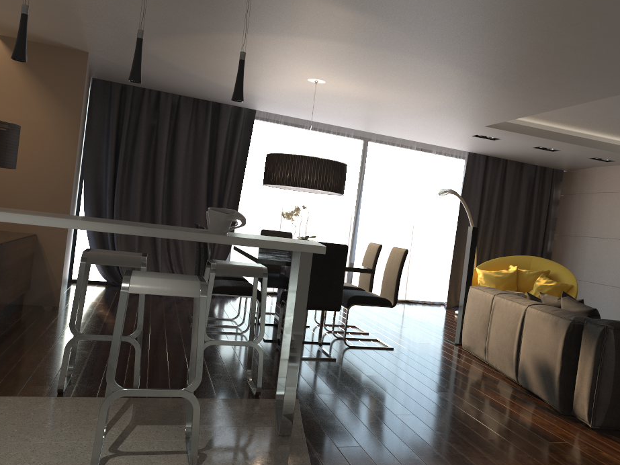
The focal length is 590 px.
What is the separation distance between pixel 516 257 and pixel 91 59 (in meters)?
5.91

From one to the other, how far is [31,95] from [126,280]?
163 inches

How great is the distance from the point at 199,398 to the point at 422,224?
6393 mm

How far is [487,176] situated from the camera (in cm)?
935

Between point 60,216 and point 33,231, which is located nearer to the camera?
point 60,216

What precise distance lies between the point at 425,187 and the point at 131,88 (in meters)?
4.56

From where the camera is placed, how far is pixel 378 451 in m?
2.99

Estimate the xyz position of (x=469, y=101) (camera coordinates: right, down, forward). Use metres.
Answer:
(1.59, -1.31, 5.75)

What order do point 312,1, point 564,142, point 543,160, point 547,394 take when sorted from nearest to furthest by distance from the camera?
point 312,1, point 547,394, point 564,142, point 543,160

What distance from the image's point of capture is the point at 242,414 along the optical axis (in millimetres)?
3375

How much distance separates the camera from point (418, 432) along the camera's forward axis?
332 centimetres

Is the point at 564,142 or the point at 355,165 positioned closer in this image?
the point at 564,142

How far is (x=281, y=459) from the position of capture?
9.13ft

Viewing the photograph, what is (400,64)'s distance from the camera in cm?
483

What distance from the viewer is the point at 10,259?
503cm

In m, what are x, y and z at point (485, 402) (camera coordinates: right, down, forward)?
(1.23, 1.20, 4.04)

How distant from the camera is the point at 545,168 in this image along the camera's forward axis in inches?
383

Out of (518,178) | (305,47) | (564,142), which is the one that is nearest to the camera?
(305,47)

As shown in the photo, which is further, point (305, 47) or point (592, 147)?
point (592, 147)

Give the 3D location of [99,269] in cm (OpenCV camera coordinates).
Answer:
(-265, 47, 784)

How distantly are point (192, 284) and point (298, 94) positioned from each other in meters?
4.35

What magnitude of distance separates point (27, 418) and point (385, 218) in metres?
6.78

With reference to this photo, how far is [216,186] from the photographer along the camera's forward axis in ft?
26.6
